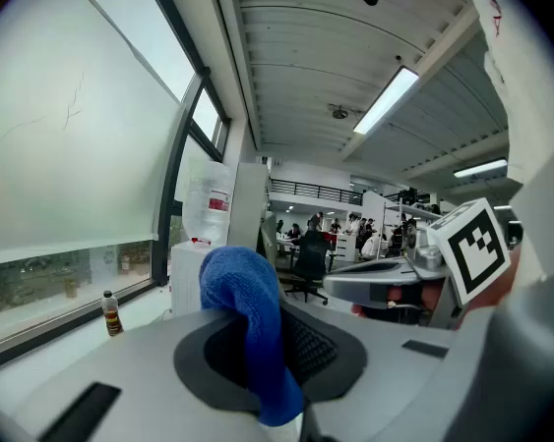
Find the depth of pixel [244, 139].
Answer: Close to 206.7cm.
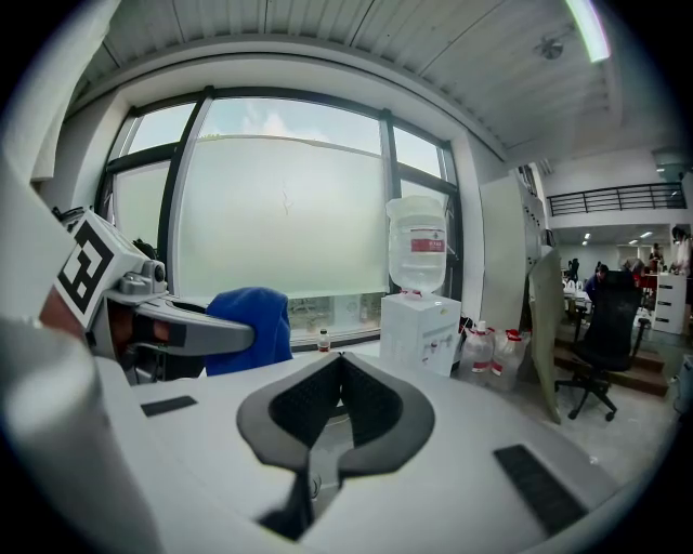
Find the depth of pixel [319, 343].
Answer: Close to 90.2cm.
